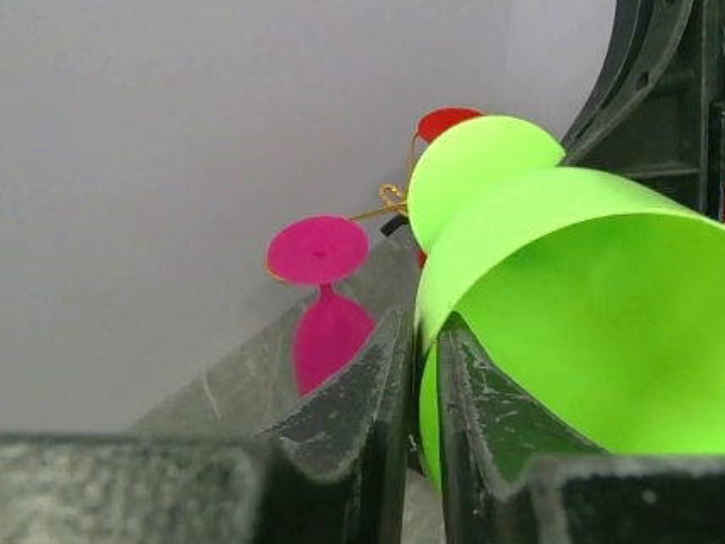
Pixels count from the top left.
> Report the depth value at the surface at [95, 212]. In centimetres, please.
Around 58.3 centimetres.
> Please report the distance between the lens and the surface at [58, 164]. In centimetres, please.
Around 53.9 centimetres.
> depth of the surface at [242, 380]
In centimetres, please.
Around 77.5 centimetres.
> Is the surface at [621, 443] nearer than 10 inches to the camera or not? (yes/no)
Yes.
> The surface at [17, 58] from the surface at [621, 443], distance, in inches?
Around 18.8 inches.
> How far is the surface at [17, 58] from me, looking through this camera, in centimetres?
Around 47.7 centimetres.
